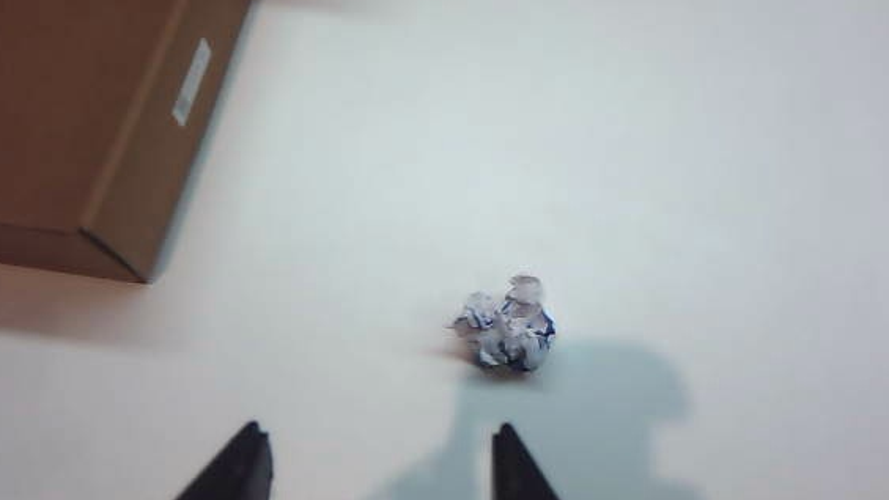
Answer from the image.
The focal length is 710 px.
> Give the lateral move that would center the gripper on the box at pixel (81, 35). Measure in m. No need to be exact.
Close to 0.19 m to the left.
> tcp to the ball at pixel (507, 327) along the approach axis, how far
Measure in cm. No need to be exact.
15 cm.
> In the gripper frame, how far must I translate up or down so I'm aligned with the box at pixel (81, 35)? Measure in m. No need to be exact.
The gripper's vertical error to the box at pixel (81, 35), expressed in its own frame, is 0.06 m down.
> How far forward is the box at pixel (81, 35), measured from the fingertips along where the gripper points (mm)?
298 mm along the approach axis.
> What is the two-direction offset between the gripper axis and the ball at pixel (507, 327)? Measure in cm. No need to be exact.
Shift 3 cm to the right and 12 cm down.
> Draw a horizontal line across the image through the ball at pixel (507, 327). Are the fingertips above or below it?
In the image, the fingertips are below the ball at pixel (507, 327).
